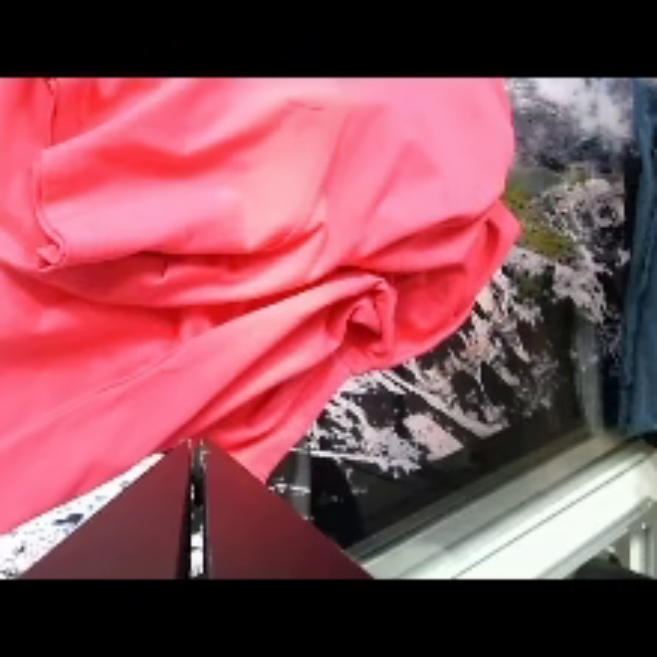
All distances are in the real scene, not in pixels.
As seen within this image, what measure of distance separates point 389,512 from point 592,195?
35.3cm

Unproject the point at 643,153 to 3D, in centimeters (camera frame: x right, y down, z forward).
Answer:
(30.6, -17.0, 71.1)

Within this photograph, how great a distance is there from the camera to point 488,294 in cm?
61.3

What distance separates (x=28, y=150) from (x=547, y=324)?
46.7cm

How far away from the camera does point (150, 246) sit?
1.337ft

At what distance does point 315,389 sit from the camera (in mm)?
507

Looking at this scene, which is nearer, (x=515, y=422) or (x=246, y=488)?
(x=246, y=488)

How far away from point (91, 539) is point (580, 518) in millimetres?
678

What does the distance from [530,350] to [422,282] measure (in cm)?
15.6

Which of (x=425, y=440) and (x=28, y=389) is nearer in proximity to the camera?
(x=28, y=389)

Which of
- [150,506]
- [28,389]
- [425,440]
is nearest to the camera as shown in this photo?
[150,506]

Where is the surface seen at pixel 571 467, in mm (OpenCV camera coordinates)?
(236, 135, 703)

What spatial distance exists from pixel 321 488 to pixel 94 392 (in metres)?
0.197

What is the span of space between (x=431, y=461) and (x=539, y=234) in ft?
0.734

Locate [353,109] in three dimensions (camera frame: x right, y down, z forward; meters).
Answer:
(0.017, -0.145, 0.478)

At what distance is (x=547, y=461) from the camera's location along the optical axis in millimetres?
681

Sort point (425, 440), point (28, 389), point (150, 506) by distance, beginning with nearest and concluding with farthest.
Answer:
1. point (150, 506)
2. point (28, 389)
3. point (425, 440)

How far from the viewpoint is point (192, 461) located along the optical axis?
146mm

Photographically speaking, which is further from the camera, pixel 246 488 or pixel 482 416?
pixel 482 416

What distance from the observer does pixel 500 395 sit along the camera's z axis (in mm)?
634

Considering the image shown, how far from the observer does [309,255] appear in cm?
48.0

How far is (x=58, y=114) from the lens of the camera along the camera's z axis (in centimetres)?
39.3

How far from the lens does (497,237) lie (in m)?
0.604
